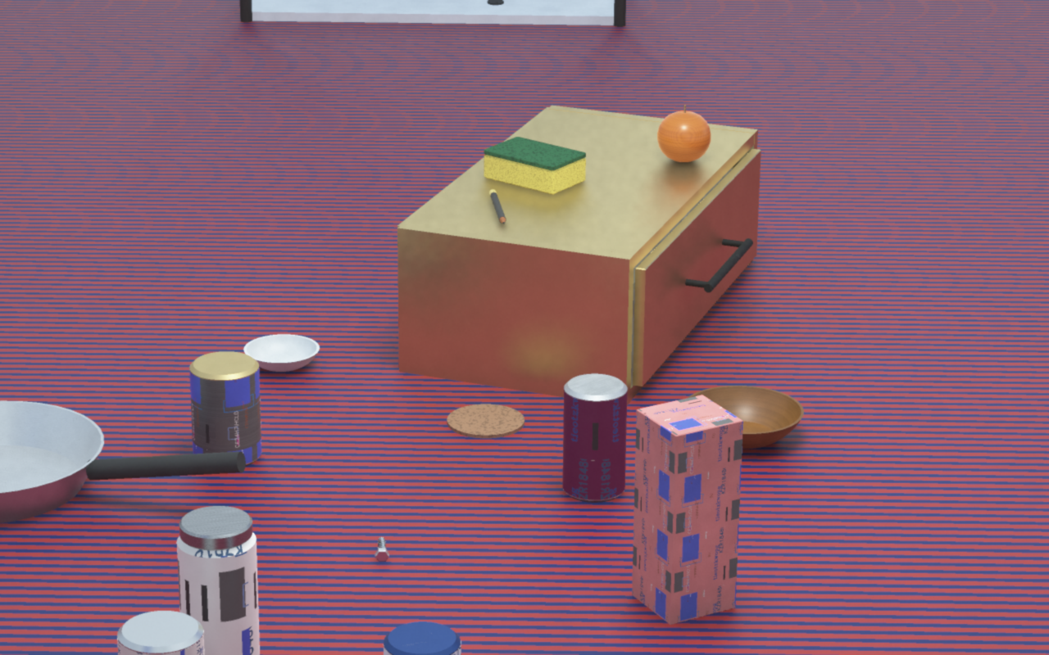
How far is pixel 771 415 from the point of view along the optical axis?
3.043 m

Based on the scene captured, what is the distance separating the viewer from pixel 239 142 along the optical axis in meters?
3.987

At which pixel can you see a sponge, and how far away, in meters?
[534, 164], 3.232 meters

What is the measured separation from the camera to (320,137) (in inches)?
157.82

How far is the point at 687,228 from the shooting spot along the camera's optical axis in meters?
3.186

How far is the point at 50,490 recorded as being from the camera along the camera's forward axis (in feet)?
9.180

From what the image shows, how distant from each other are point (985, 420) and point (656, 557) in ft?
2.017

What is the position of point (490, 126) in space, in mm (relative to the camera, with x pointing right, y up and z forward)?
(-51, 300, 4067)

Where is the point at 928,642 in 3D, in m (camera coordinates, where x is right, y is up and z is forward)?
(0.382, -0.298, 2.579)

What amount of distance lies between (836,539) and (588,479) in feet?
0.870

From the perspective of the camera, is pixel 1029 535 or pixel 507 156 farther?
pixel 507 156

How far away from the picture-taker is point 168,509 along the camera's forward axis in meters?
2.835

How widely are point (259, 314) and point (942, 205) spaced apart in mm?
994

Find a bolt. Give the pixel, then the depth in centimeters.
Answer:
(382, 550), 272.3 centimeters

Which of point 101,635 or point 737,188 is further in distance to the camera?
point 737,188

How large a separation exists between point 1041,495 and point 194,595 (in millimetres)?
940

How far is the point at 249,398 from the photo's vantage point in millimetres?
2907

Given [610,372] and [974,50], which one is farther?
[974,50]

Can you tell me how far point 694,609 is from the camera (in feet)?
8.579
